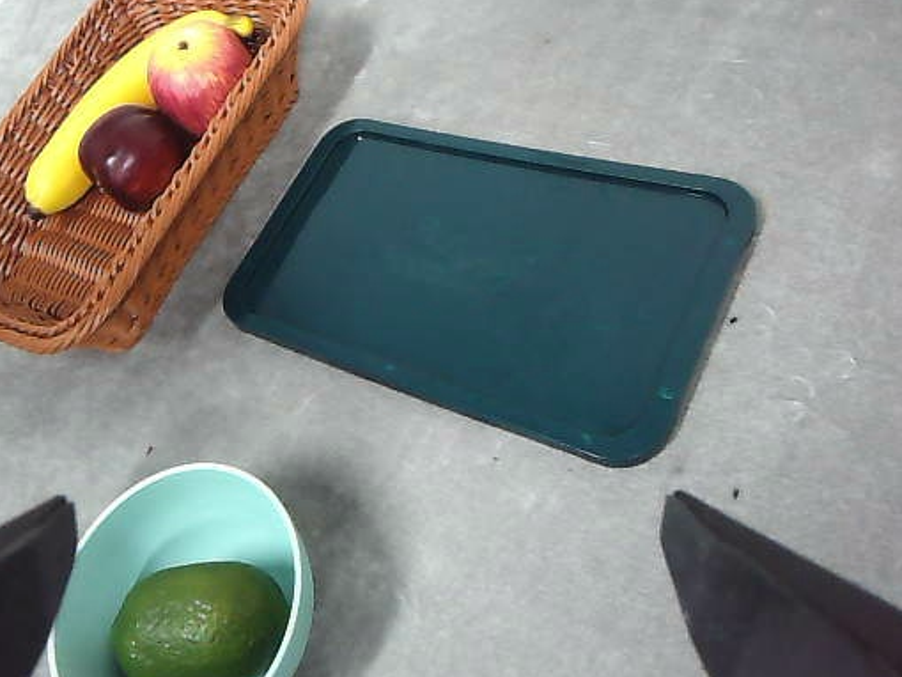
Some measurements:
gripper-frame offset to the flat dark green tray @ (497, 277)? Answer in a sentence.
It's 6.9 cm to the right, 5.8 cm down and 30.5 cm forward in the gripper's frame.
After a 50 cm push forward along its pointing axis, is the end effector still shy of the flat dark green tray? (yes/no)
No
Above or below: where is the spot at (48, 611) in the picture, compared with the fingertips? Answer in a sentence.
The spot at (48, 611) appears below the fingertips in the picture.
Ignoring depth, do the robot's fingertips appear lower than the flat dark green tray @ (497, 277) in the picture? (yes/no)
Yes.
